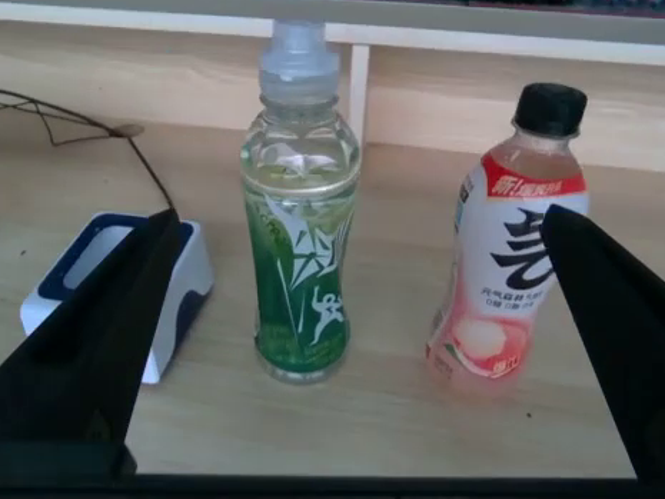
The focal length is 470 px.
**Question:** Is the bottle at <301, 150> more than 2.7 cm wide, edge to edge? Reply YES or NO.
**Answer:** YES.

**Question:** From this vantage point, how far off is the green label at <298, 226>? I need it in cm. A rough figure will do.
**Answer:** 25

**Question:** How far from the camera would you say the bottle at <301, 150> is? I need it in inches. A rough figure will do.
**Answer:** 9

